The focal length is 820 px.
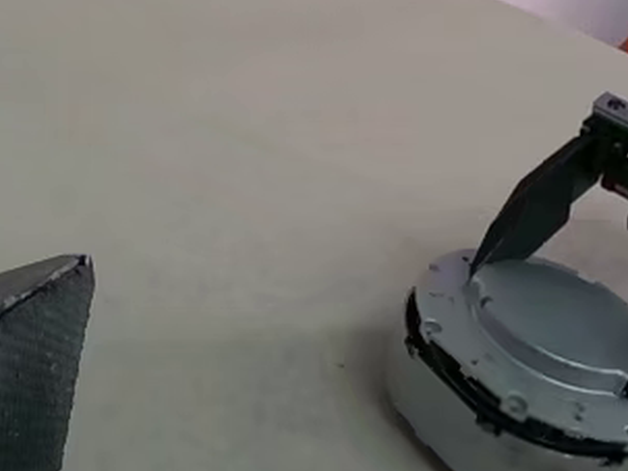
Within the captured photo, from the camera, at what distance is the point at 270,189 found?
38.5 cm

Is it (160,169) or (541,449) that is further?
(160,169)

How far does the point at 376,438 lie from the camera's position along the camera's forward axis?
26.7 centimetres

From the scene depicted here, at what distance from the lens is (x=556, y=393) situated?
24.2 centimetres

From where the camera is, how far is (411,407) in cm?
26.1

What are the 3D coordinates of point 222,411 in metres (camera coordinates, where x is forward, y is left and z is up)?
(0.262, 0.029, -0.056)

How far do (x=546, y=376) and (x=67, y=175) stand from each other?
0.219 meters

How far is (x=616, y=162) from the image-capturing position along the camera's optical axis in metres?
0.293

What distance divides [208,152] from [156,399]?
0.169 metres

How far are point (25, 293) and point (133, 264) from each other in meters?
0.237

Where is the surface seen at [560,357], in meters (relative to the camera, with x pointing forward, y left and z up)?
(0.243, -0.072, -0.036)

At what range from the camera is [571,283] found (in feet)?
0.931

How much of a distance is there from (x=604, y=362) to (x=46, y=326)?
20.0 centimetres

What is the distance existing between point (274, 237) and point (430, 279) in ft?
0.311

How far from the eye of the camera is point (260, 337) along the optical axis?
0.968 feet

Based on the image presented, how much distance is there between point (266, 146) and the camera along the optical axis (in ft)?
1.382

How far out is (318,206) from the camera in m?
0.382

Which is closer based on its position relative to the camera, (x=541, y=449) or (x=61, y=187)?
(x=541, y=449)

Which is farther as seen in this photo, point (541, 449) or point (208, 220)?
point (208, 220)

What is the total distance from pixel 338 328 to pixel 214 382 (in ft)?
0.193

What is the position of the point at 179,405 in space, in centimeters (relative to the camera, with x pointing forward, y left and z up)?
(26.0, 4.3, -5.4)
